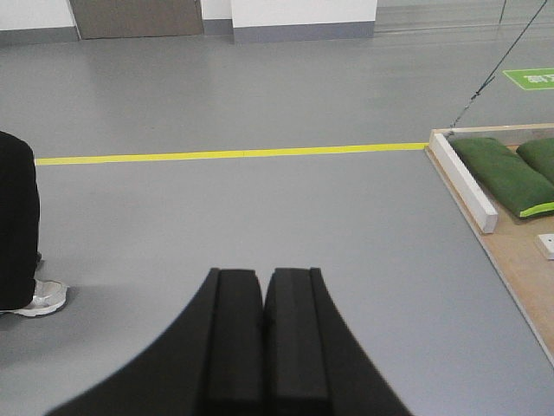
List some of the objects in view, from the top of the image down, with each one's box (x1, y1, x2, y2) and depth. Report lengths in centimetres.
1. green floor sign: [503, 68, 554, 90], 229.5 cm
2. wooden board: [433, 123, 554, 146], 169.8 cm
3. wooden board: [427, 125, 554, 366], 119.9 cm
4. wooden board: [428, 133, 498, 233], 134.2 cm
5. green bean bag: [451, 138, 554, 218], 136.7 cm
6. green bean bag: [517, 138, 554, 184], 155.7 cm

